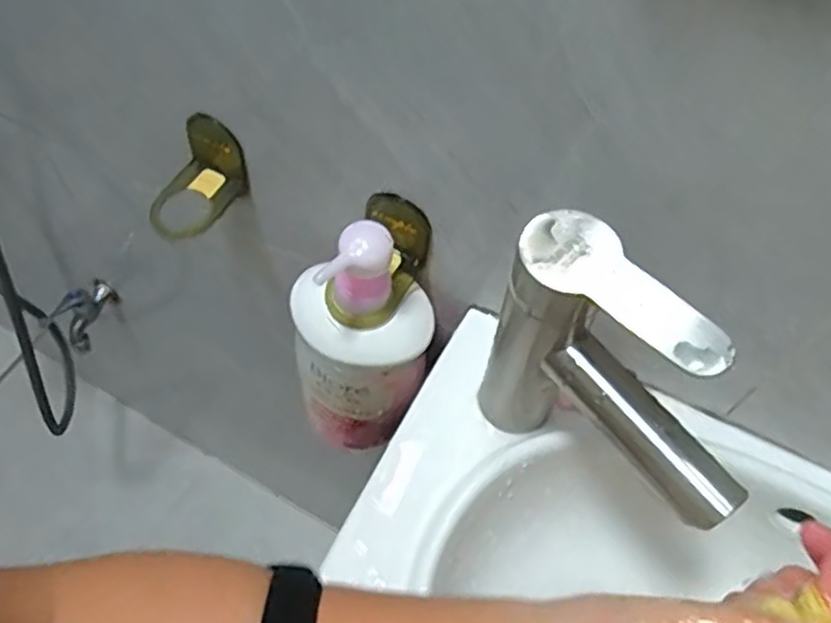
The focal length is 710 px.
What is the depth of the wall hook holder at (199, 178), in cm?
49.9
